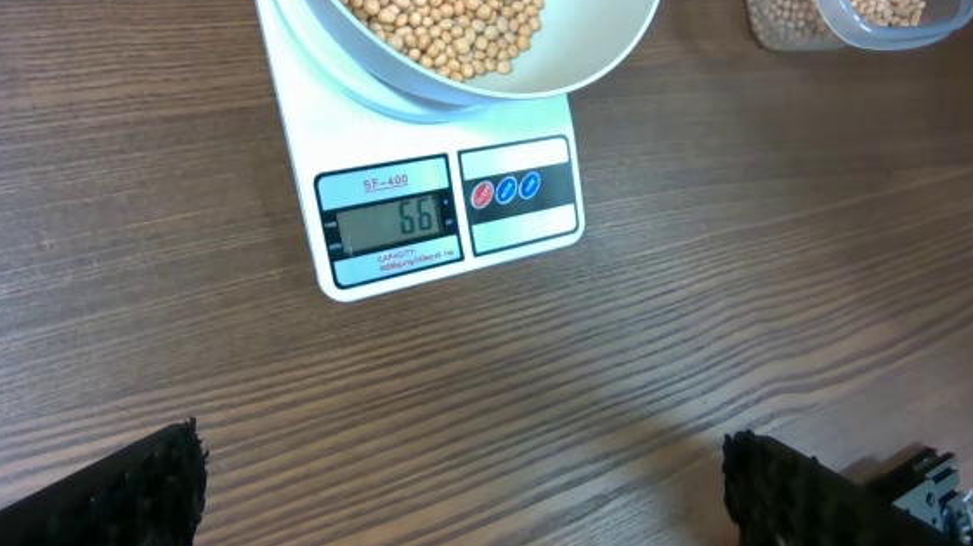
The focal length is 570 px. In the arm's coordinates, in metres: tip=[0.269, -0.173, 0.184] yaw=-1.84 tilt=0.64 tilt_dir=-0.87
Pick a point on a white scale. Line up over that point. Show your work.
White scale: at (439, 186)
Spot straight below the gripper: (322, 347)
Gap right in the image ≈ 0.052 m
Gap up in the image ≈ 0.081 m
Image right, in the arm's axes = (cos(yaw), sin(yaw)) = (cos(-1.84), sin(-1.84)) = (-0.266, -0.964)
Image up, in the arm's axes = (-sin(yaw), cos(yaw)) = (0.964, -0.266)
Move = gap right × image right + gap up × image up = 0.052 × (-0.266, -0.964) + 0.081 × (0.964, -0.266) = (0.064, -0.072) m
Goal = tip + move = (0.269, -0.173) + (0.064, -0.072) = (0.333, -0.245) m
Distance to move = √(0.064² + (-0.072)²) = 0.096 m
Lined up before the move (within 0.02 m)? 0.096 ≥ 0.02, so no
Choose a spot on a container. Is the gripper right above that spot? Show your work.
Container: at (807, 18)
Spot straight below the gripper: (322, 347)
Gap right in the image ≈ 0.288 m
Gap up in the image ≈ 0.204 m
Image right, in the arm's axes = (cos(yaw), sin(yaw)) = (cos(-1.84), sin(-1.84)) = (-0.266, -0.964)
Image up, in the arm's axes = (-sin(yaw), cos(yaw)) = (0.964, -0.266)
Move = gap right × image right + gap up × image up = 0.288 × (-0.266, -0.964) + 0.204 × (0.964, -0.266) = (0.120, -0.332) m
Goal = tip + move = (0.269, -0.173) + (0.120, -0.332) = (0.389, -0.505) m
Distance to move = √(0.120² + (-0.332)²) = 0.353 m
Lined up (within 0.02 m)? 0.353 ≥ 0.02, so no
